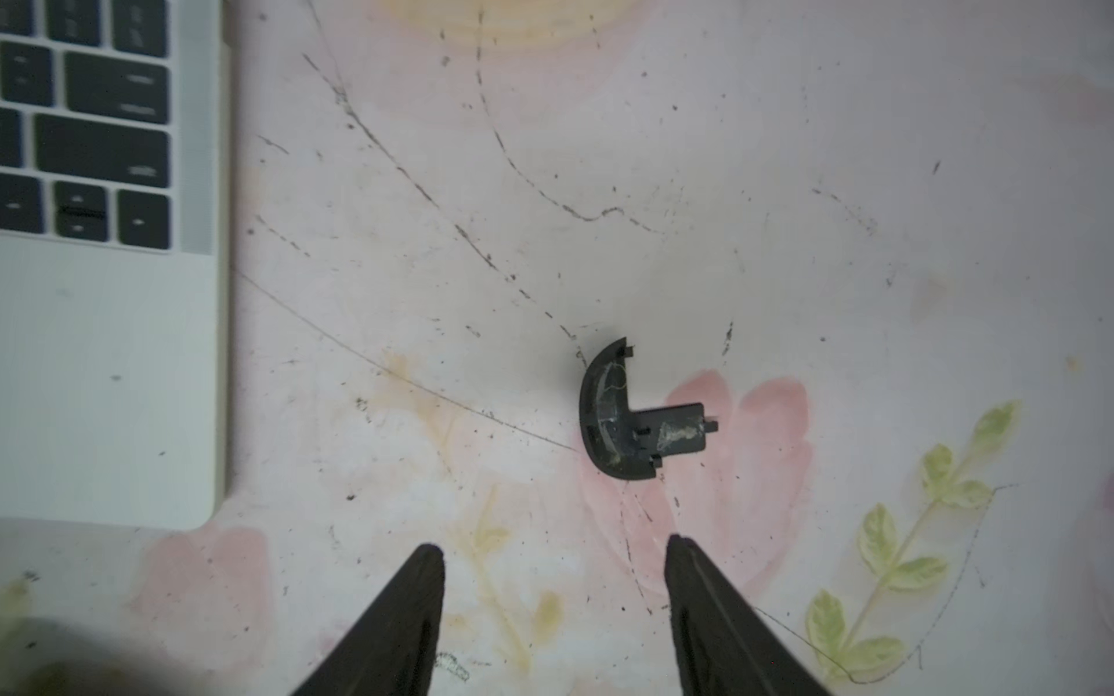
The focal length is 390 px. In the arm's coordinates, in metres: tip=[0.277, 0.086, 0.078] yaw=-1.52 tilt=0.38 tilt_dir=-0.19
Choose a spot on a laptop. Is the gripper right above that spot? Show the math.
Laptop: at (114, 71)
Where the gripper would land: (539, 456)
Offset right in the picture ~ -0.136 m
Offset up in the picture ~ 0.125 m
Picture right, in the arm's axes = (cos(yaw), sin(yaw)) = (cos(-1.52), sin(-1.52)) = (0.051, -0.999)
Picture up, in the arm's axes = (-sin(yaw), cos(yaw)) = (0.999, 0.051)
Move = offset right * picture right + offset up * picture up = -0.136 * (0.051, -0.999) + 0.125 * (0.999, 0.051) = (0.118, 0.142) m
Goal = tip + move = (0.277, 0.086) + (0.118, 0.142) = (0.395, 0.228) m
Distance to move = sqrt(0.118**2 + 0.142**2) = 0.185 m
Lined up (within 0.02 m)? 0.185 >= 0.02, so no
